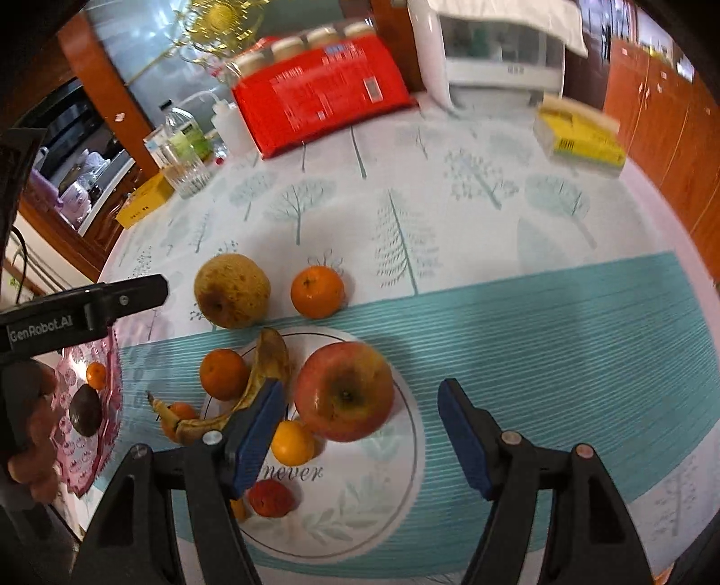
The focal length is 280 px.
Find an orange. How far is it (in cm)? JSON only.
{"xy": [318, 289], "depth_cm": 21.3}
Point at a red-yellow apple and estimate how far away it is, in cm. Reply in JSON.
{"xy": [343, 390], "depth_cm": 15.1}
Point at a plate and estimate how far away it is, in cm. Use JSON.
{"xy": [358, 490], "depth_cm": 16.7}
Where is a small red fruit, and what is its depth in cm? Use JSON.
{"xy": [271, 500], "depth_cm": 15.1}
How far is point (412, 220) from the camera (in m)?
0.270
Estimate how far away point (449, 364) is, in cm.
19.6
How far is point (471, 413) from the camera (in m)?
0.087
